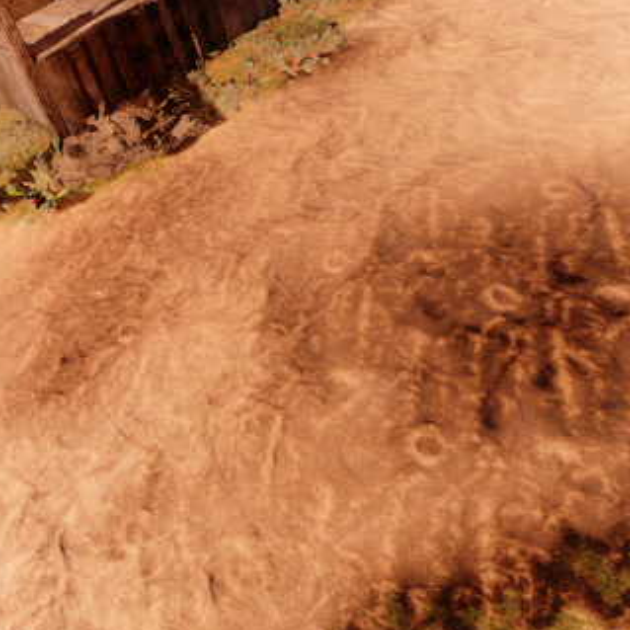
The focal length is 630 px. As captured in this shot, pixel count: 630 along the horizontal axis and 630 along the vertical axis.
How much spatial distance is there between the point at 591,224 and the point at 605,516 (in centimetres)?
176

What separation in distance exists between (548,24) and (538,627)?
501 centimetres

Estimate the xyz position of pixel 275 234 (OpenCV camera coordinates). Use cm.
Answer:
(-29, -58, 445)

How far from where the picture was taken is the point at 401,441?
123 inches

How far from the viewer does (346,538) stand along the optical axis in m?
2.85

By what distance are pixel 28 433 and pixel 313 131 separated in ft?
11.0

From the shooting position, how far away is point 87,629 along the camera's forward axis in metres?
2.75

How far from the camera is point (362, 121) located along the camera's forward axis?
5.25m

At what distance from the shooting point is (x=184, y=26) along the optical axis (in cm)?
702

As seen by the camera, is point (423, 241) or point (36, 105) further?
point (36, 105)

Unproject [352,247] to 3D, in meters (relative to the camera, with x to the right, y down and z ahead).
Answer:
(0.22, -0.45, 4.17)

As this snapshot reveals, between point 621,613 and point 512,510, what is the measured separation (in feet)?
1.46

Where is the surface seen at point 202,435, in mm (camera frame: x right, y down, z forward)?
(-601, 613, 3343)

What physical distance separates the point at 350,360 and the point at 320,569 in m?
1.10

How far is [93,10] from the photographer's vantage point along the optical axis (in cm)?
639

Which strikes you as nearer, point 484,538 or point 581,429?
point 484,538

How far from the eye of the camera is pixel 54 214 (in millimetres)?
5318

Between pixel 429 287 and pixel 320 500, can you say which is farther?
pixel 429 287

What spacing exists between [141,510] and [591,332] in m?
2.31

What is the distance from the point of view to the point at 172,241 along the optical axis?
4.63m

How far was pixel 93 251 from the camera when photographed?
15.7 feet

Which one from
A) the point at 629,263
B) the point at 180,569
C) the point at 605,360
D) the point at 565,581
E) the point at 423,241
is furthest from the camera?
the point at 423,241

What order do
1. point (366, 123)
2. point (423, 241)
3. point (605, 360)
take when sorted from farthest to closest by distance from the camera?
1. point (366, 123)
2. point (423, 241)
3. point (605, 360)
